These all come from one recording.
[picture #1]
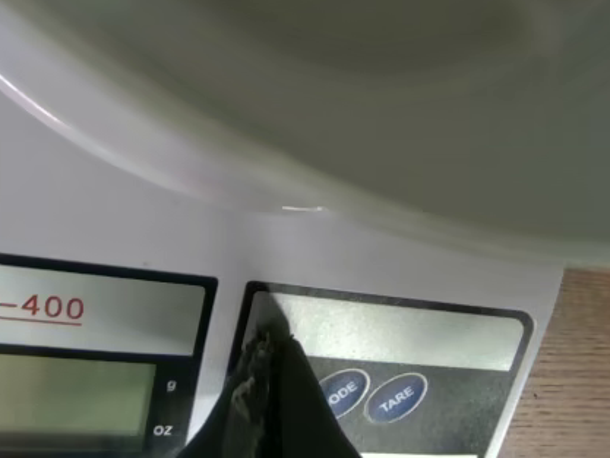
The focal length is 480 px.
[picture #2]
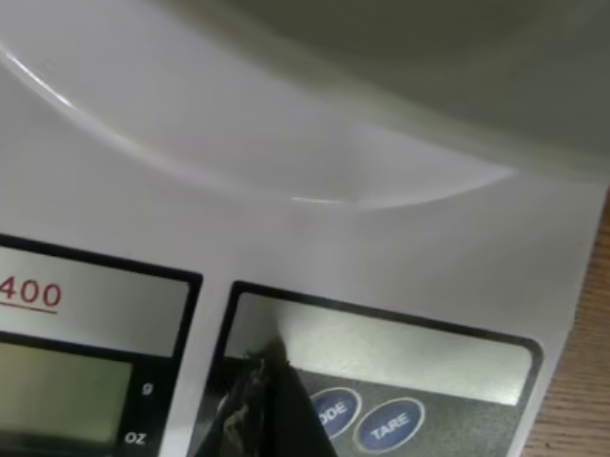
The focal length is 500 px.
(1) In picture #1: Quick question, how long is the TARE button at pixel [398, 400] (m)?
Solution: 0.015 metres
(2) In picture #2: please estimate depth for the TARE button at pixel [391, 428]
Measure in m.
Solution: 0.104 metres
